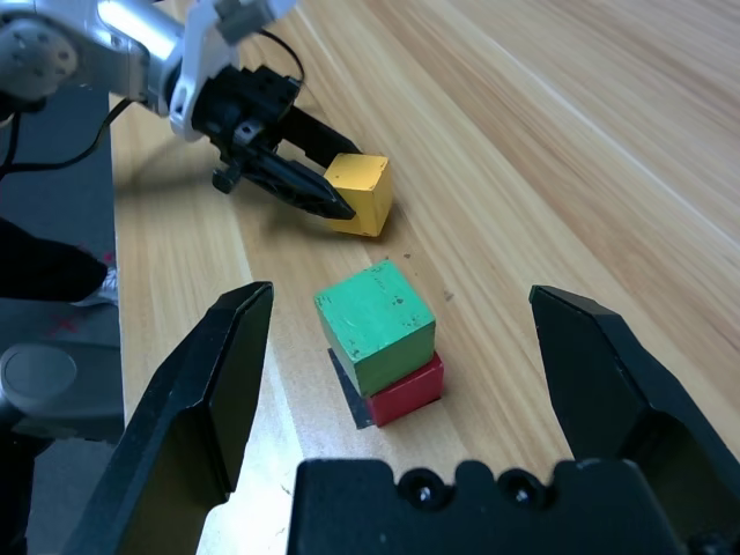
What's the depth to the green block at (378, 327)?
A. 315 mm B. 195 mm
B. 195 mm
farther from camera: the red block at (407, 394) or the point at (630, 71)?
A. the red block at (407, 394) B. the point at (630, 71)
B. the point at (630, 71)
Next, the distance between the green block at (378, 327) and the red block at (407, 394).
A. 100 mm B. 190 mm C. 53 mm
C. 53 mm
Quick one: the point at (707, 438) or the point at (702, 228), which is farther out from the camera?
A. the point at (702, 228) B. the point at (707, 438)
A. the point at (702, 228)
What is the Euclidean distance between the point at (483, 482) and the point at (164, 208)?
A. 671 mm B. 108 mm C. 365 mm D. 198 mm
C. 365 mm
